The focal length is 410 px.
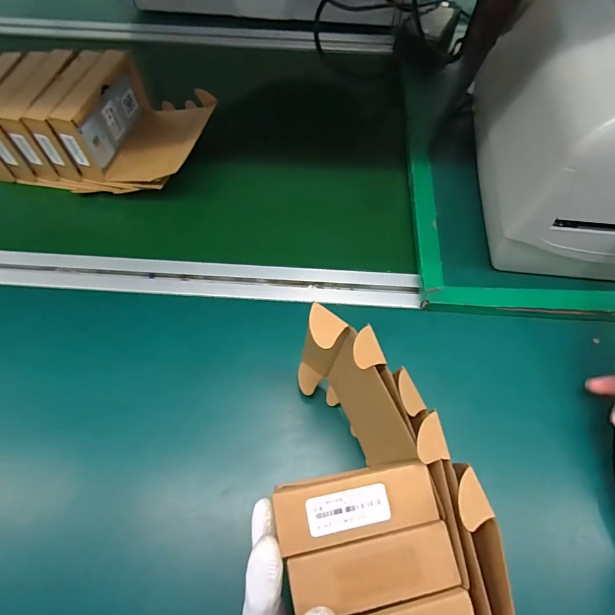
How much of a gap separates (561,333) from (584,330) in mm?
18

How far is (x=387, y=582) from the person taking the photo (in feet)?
0.62

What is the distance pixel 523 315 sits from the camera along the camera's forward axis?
0.38 meters

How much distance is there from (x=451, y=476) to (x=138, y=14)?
741 mm

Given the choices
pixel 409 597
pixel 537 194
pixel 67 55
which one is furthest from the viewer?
pixel 67 55

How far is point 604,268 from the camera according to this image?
36.7 cm

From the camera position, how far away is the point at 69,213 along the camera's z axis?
482 millimetres

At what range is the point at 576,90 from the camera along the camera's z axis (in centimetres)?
28.7

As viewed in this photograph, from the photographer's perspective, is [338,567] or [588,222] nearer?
[338,567]

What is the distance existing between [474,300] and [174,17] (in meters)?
0.63

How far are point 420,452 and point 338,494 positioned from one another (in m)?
0.04

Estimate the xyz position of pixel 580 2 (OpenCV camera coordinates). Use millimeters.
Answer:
(220, -246, 329)

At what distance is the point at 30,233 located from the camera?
18.02 inches

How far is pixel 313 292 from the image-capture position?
1.386ft

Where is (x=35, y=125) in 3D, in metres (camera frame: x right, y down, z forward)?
(-0.271, -0.181, 0.406)

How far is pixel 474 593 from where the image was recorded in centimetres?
18.6

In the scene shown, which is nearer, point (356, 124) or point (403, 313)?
point (403, 313)

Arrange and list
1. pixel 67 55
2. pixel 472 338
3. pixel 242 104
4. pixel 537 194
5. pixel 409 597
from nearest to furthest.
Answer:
pixel 409 597 → pixel 537 194 → pixel 472 338 → pixel 67 55 → pixel 242 104

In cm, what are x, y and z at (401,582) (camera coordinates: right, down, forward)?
(4.4, 12.8, 18.9)

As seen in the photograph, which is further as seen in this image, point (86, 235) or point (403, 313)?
point (86, 235)

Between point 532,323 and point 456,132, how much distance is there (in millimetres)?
266

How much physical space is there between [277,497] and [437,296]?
260 millimetres

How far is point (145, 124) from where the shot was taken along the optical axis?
0.50m
